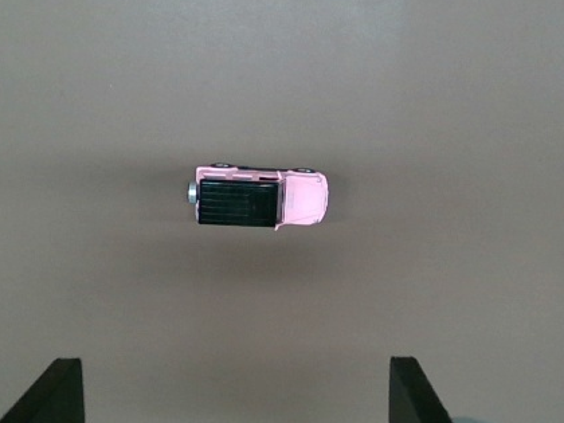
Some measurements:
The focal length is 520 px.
the pink jeep toy real-world length (centimeters)	13
width (the pink jeep toy) (centimeters)	5
